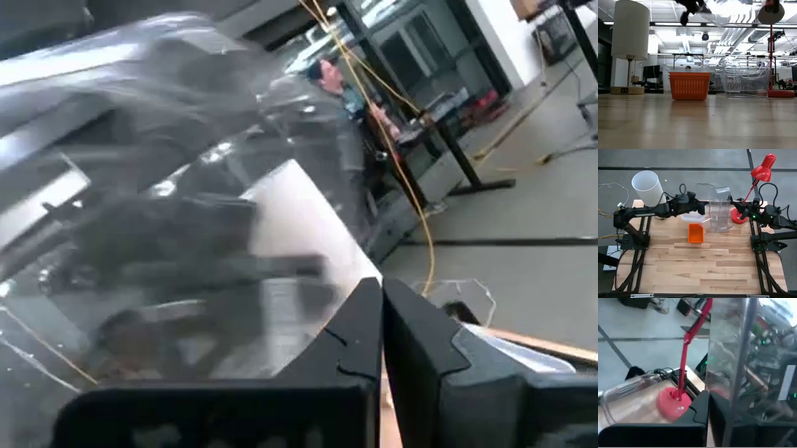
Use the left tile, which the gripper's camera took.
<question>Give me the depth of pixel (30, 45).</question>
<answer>3.135 m.</answer>
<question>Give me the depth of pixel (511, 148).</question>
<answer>3.871 m.</answer>
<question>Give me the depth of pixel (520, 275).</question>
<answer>2.211 m.</answer>
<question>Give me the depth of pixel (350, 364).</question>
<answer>0.062 m.</answer>
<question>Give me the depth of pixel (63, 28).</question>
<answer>3.222 m.</answer>
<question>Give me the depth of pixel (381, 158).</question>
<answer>2.615 m.</answer>
